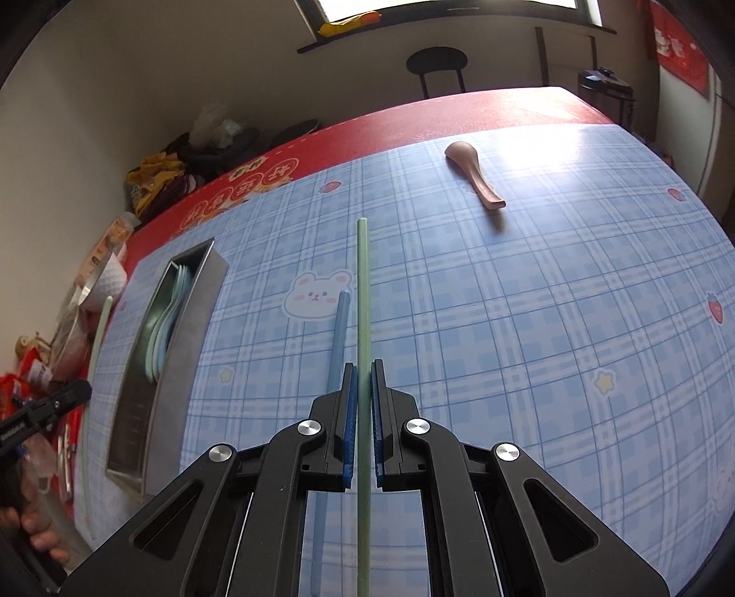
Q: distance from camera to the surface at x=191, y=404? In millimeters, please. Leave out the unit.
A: 217
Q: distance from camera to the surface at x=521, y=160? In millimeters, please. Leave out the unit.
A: 250
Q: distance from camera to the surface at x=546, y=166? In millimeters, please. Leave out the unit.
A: 233
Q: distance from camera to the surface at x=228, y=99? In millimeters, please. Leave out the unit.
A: 913
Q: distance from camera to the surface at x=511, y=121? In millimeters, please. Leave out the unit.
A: 306
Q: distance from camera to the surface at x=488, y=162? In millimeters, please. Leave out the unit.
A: 264
